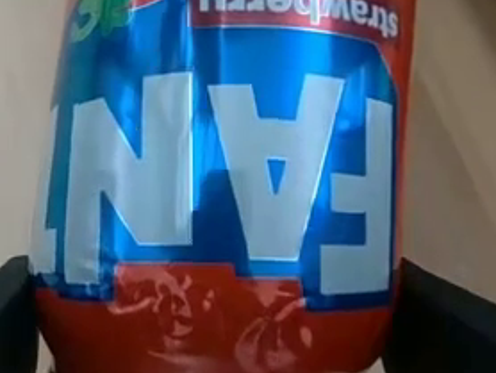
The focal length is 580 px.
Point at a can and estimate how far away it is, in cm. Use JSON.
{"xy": [213, 256], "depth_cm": 7.9}
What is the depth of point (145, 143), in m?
0.083
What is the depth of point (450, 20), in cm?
15.0
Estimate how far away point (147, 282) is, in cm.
8.0
